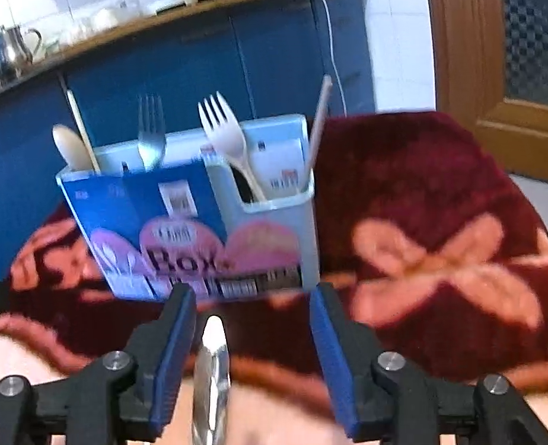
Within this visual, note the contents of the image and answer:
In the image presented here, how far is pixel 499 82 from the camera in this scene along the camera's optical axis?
111.8 centimetres

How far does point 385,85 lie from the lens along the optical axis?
1468 mm

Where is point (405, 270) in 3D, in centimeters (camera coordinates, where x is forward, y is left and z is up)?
(28.9, -11.0, -4.1)

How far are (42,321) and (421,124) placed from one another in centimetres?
50.3

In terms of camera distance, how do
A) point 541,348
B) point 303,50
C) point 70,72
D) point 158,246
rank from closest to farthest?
1. point 541,348
2. point 158,246
3. point 70,72
4. point 303,50

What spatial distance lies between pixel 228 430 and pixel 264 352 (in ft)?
0.19

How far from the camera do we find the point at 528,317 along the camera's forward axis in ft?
0.65

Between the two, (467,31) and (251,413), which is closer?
(251,413)

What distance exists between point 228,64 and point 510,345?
34.46 inches

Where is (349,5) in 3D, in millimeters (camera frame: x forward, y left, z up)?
(1209, -307, 833)

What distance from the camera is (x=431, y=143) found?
407 mm

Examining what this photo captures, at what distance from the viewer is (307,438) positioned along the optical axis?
0.17 meters

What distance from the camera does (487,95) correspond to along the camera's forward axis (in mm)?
1181

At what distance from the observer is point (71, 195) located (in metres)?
0.24

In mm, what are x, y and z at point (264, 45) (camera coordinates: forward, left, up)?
(939, 21, 498)

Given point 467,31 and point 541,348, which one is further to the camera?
point 467,31

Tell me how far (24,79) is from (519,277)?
72.9cm

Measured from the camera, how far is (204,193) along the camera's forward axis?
0.22 meters

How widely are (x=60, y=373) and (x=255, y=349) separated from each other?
15.5 centimetres

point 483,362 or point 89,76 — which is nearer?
point 483,362

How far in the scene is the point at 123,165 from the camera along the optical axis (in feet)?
0.96

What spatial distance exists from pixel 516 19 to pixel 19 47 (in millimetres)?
1622

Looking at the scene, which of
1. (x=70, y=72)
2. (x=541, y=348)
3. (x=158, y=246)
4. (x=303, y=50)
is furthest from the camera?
(x=303, y=50)
